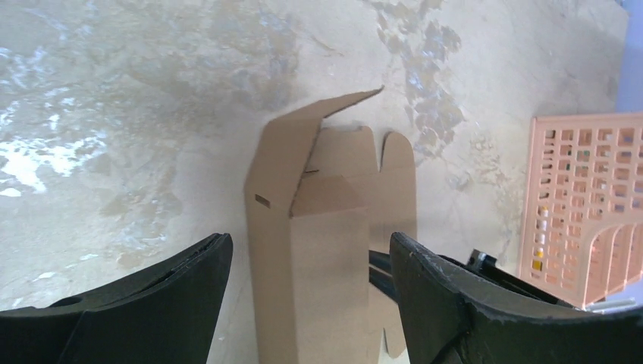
| the point at 197,221 z-depth | 24 cm |
| dist the box @ 318,258 to the point at 197,221 | 11 cm |
| the box @ 318,258 range from camera | 18 cm |
| the point at 48,76 depth from viewpoint | 19 cm |
